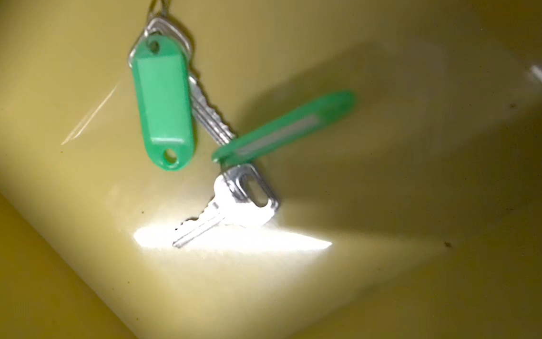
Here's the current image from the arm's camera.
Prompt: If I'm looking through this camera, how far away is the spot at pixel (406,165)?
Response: Its depth is about 11.8 centimeters.

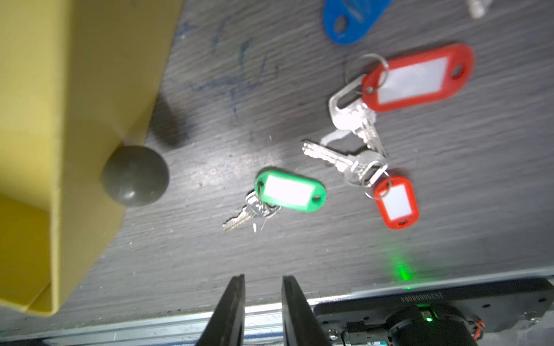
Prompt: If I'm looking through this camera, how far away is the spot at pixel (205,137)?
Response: Its depth is about 11.4 centimeters.

